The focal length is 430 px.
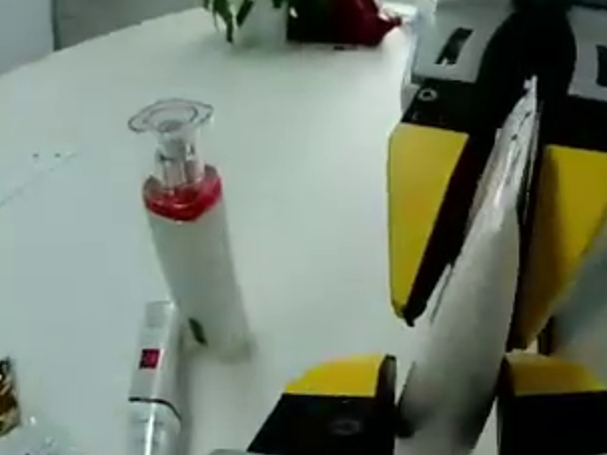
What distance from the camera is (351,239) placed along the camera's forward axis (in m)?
0.383

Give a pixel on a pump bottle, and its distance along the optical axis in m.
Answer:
[193, 251], 0.222 m

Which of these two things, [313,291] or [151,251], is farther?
[151,251]

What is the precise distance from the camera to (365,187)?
1.484 ft

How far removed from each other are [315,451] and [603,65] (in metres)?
0.139

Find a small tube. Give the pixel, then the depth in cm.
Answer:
[153, 387], 22.9 cm

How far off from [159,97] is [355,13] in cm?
54.3

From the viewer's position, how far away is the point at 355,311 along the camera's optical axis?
0.315 m

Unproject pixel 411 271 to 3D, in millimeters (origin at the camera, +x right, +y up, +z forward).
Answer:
(25, -11, 97)

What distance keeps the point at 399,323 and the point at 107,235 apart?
0.930 feet

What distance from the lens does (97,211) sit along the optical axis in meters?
0.419

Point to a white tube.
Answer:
(467, 281)

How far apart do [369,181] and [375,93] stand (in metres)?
0.294

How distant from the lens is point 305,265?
0.358 m

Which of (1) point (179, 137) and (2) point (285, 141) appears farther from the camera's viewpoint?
(2) point (285, 141)

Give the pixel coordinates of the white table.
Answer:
(31, 221)

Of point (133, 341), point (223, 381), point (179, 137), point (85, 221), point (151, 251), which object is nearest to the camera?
point (179, 137)

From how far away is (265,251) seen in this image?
0.373 meters

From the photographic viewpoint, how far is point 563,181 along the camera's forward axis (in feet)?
0.304

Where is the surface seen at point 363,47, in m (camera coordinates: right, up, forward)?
(0.132, 0.436, 0.962)

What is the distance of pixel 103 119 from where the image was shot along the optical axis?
0.609m
